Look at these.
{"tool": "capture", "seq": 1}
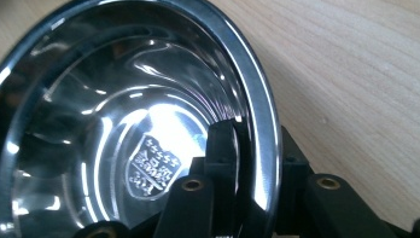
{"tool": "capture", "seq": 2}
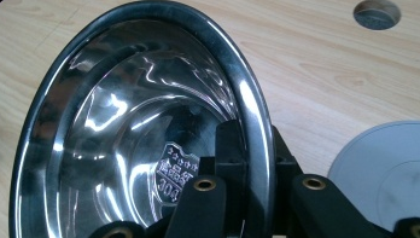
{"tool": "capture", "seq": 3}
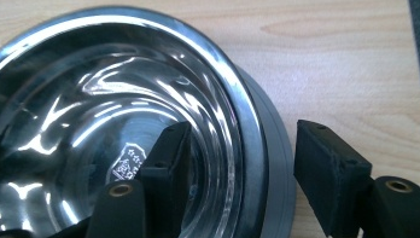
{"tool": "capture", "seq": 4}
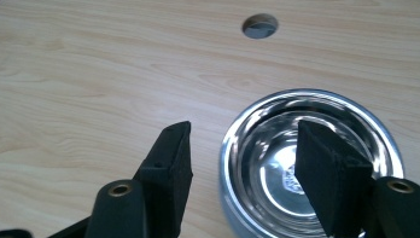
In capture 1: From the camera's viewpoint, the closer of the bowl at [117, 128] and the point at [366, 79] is the point at [366, 79].
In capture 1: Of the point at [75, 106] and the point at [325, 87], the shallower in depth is the point at [325, 87].
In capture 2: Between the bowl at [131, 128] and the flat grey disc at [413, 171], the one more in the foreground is the bowl.
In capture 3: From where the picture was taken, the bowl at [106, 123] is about 134 millimeters away.
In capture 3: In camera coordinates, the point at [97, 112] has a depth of 132 millimeters.
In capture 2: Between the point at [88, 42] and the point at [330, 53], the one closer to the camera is the point at [88, 42].
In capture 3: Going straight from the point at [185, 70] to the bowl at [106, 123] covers 57 millimeters.
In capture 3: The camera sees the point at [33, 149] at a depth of 118 millimeters.
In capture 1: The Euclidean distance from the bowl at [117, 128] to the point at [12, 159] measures 49 millimeters.
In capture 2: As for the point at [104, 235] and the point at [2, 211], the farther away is the point at [2, 211].
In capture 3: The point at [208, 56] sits 101 millimeters from the camera.
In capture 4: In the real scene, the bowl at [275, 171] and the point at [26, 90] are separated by 373 millimeters, point to point.
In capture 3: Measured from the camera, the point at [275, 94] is 141 millimeters away.
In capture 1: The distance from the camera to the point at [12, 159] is 130 millimeters.
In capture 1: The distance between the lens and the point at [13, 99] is 125 millimeters.
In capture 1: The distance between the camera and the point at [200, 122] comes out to 120 millimeters.
